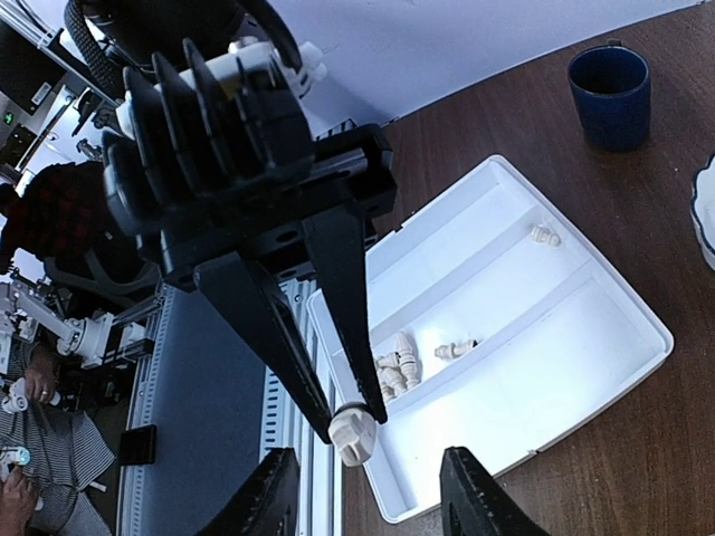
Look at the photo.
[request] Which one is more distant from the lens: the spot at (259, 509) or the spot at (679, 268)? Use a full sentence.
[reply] Checking the spot at (259, 509) against the spot at (679, 268), the farther from the camera turns out to be the spot at (679, 268).
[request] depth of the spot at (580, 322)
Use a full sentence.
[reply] From where the picture was taken, the spot at (580, 322) is about 0.292 m away.
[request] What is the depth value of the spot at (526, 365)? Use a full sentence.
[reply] The spot at (526, 365) lies at roughly 0.304 m from the camera.
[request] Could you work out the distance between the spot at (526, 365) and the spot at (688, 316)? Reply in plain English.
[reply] Straight-line distance, the spot at (526, 365) to the spot at (688, 316): 0.154 m.
